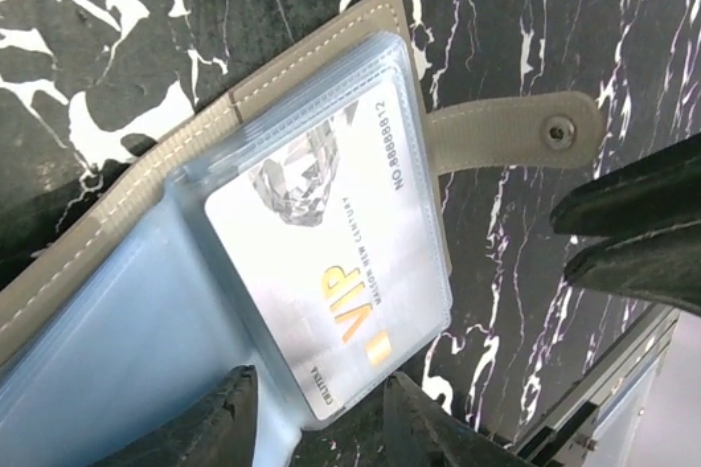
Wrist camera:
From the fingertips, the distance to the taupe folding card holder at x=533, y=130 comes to 88 mm.
